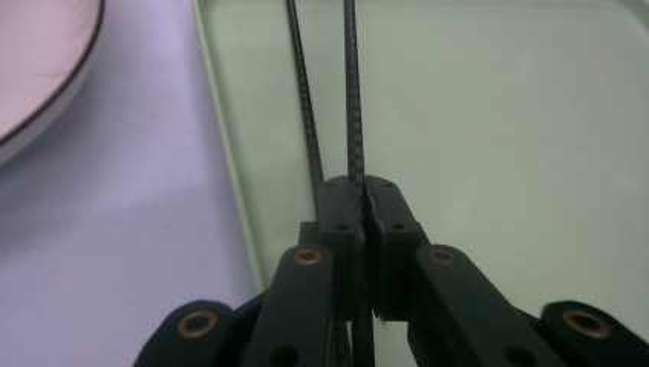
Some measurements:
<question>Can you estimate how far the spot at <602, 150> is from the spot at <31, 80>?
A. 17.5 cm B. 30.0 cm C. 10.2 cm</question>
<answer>B</answer>
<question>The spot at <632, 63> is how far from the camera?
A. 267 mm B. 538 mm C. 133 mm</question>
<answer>A</answer>
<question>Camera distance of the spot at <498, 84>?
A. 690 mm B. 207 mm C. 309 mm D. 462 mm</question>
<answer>B</answer>
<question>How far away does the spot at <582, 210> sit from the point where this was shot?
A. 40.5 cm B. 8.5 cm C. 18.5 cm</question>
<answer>C</answer>
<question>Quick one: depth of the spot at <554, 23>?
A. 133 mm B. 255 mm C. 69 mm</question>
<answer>B</answer>
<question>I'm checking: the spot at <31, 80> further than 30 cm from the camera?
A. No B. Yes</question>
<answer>A</answer>
